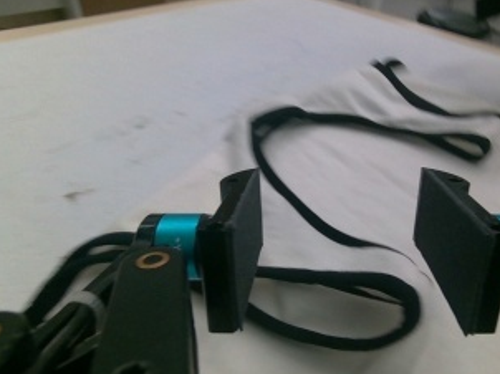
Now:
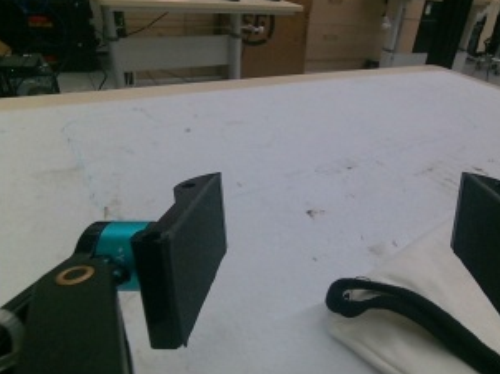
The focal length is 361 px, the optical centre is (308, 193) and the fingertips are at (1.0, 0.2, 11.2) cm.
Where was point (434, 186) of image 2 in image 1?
[240, 128]
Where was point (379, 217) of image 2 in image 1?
[165, 182]
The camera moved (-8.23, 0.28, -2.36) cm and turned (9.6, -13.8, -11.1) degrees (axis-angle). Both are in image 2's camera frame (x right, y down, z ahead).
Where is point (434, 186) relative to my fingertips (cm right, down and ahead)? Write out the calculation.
Match in image 1: (240, 128)
Lens distortion: small
Corrected for the turn = (240, 128) rotated by (-9.6, 13.8, 11.1) degrees = (335, 186)
Shift in x = 335 - 434 = -99 px
Pixels from centre = 335 - 308 = 27 px
Depth = (focal length * move right - pixels from centre * move ahead) / shift = (361 * (-8.23) - 27 * (-2.36)) / (-99) = (-2971.03 - (-63.72)) / (-99) = -2907.31 / (-99) = 29.4 cm
Right of the camera = (x - centre x) * depth / focal length = (434 - 308) * 29.4 / 361 = 10.3 cm
Down from the camera = (y - centre y) * depth / focal length = (186 - 193) * 29.4 / 361 = -0.6 cm
Offset = (right, down, depth) - fingertips = (10.3, -0.6, 29.4) - (1.0, 0.2, 11.2) = (9.3, -0.8, 18.2) cm
Between the fingers? no
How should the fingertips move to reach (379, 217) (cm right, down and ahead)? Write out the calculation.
Match in image 1: (165, 182)
Lens distortion: small
Corrected for the turn = (165, 182) rotated by (-9.6, 13.8, 11.1) degrees = (257, 224)
Shift in x = 257 - 379 = -122 px
Pixels from centre = 257 - 308 = -51 px
Depth = (focal length * move right - pixels from centre * move ahead) / shift = (361 * (-8.23) - (-51) * (-2.36)) / (-122) = (-2971.03 - 120.36) / (-122) = -3091.39 / (-122) = 25.3 cm
Right of the camera = (x - centre x) * depth / focal length = (379 - 308) * 25.3 / 361 = 5.0 cm
Down from the camera = (y - centre y) * depth / focal length = (217 - 193) * 25.3 / 361 = 1.7 cm
Offset = (right, down, depth) - fingertips = (5.0, 1.7, 25.3) - (1.0, 0.2, 11.2) = (4.0, 1.5, 14.1) cm
Between the fingers? no
